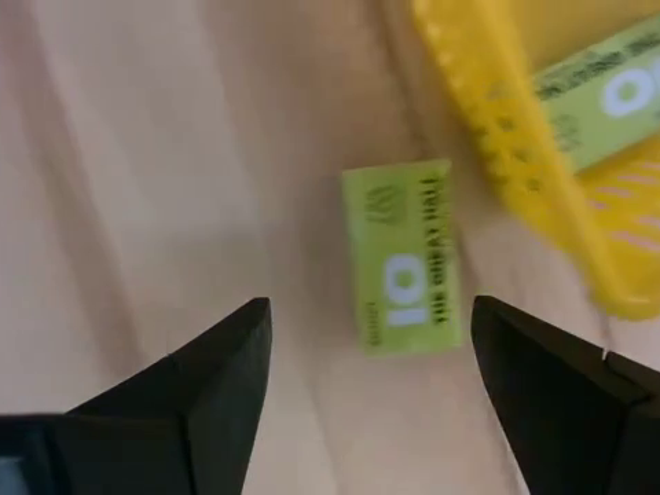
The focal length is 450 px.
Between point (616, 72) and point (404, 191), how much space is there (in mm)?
66

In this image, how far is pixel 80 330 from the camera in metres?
0.139

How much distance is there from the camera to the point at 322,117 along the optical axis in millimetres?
134

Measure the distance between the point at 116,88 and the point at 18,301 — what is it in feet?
0.234

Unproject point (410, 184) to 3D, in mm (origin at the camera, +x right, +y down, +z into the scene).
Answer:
(22, -17, 120)

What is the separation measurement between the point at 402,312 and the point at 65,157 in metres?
0.109

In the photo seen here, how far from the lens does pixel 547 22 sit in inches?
5.05

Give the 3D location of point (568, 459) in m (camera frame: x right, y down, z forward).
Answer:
(0.038, 0.034, 0.070)

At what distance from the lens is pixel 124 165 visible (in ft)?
0.439

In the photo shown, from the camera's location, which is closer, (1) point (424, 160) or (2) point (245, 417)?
(2) point (245, 417)

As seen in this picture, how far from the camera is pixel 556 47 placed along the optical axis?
0.128 meters

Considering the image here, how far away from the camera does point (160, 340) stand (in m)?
0.140

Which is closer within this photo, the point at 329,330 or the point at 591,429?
the point at 591,429

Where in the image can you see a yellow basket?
[549, 206]

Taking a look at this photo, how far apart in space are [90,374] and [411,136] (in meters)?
0.124

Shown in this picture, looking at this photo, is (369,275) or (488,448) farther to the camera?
(488,448)

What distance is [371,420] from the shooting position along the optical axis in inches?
5.72

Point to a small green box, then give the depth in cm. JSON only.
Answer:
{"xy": [404, 277], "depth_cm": 12.2}

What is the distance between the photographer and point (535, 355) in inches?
3.06
